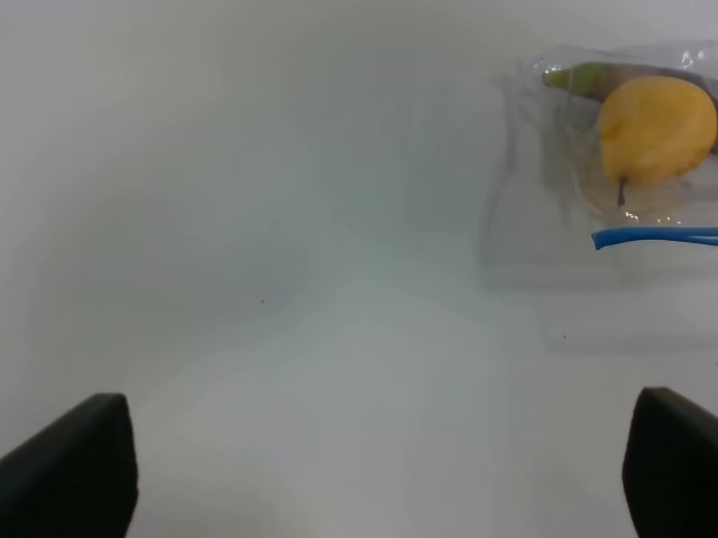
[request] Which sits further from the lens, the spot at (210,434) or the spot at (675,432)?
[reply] the spot at (210,434)
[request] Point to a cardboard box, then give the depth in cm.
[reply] I'd need a view that shows the cardboard box, and this one doesn't.
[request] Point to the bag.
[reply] (527,168)
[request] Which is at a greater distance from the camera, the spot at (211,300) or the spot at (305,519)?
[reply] the spot at (211,300)
